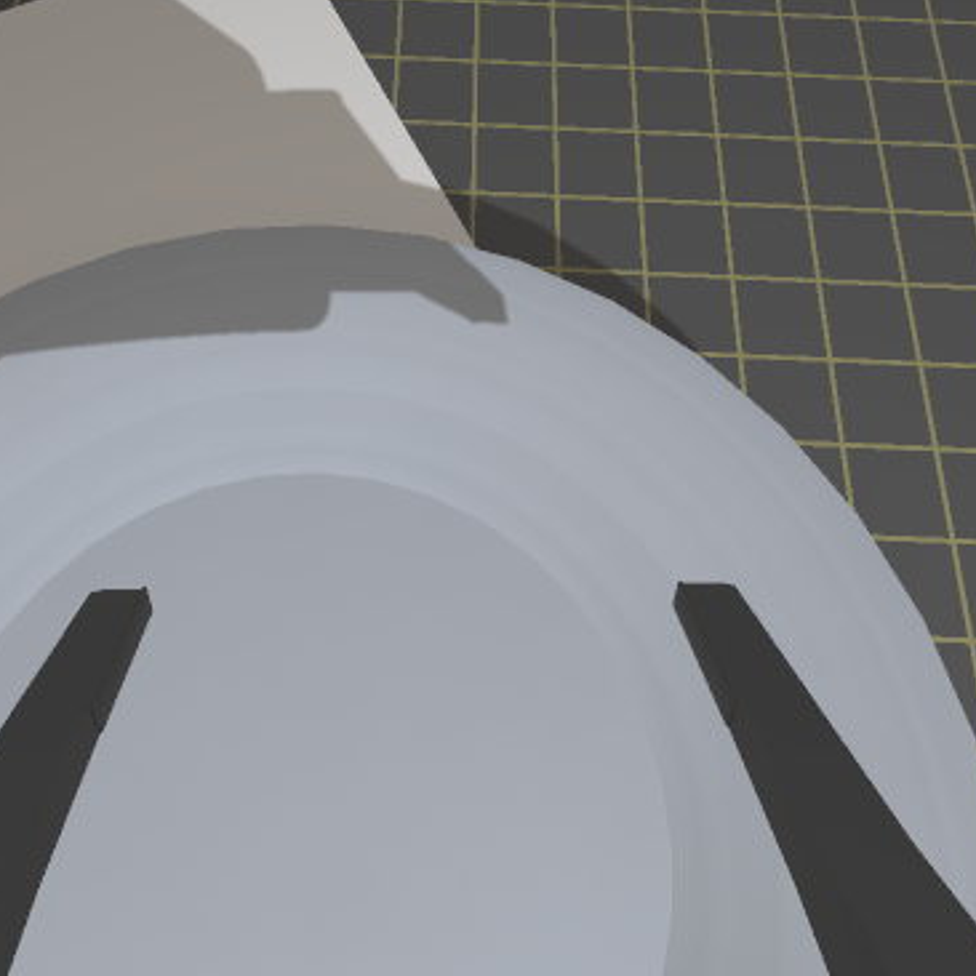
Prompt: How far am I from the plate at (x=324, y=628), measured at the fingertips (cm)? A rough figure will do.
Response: Roughly 6 cm.

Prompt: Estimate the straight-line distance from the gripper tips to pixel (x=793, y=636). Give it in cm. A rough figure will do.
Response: Roughly 9 cm.

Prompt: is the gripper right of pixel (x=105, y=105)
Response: Yes.

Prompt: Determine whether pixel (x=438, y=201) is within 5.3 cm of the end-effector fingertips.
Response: No.

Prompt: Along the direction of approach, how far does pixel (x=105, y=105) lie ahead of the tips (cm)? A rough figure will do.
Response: Roughly 15 cm.

